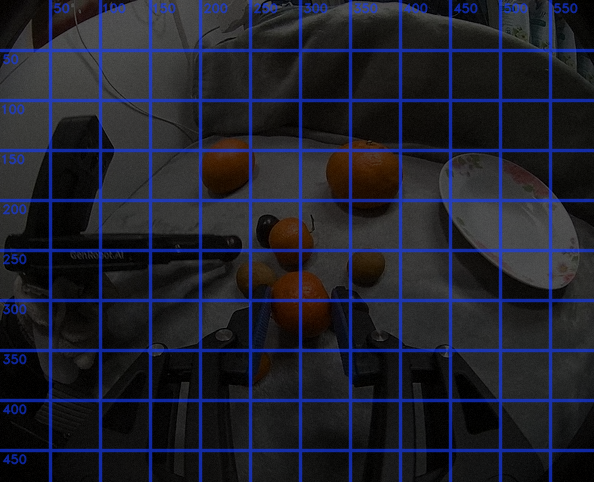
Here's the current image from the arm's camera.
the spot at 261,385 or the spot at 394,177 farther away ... the spot at 394,177
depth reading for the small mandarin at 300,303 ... 11 cm
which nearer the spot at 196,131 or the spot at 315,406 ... the spot at 315,406
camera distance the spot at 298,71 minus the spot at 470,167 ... 6 cm
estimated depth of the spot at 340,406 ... 10 cm
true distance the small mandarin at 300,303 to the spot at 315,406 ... 7 cm
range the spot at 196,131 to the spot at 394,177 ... 43 cm
